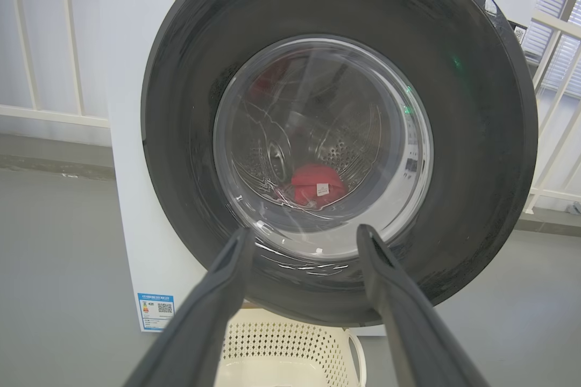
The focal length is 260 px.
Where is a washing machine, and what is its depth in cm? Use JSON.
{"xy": [319, 117], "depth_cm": 43.2}
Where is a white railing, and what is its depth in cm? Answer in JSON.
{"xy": [558, 192], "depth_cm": 124.6}
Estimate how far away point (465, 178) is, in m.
0.279
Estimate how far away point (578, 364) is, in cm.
63.4
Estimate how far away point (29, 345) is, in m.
0.452
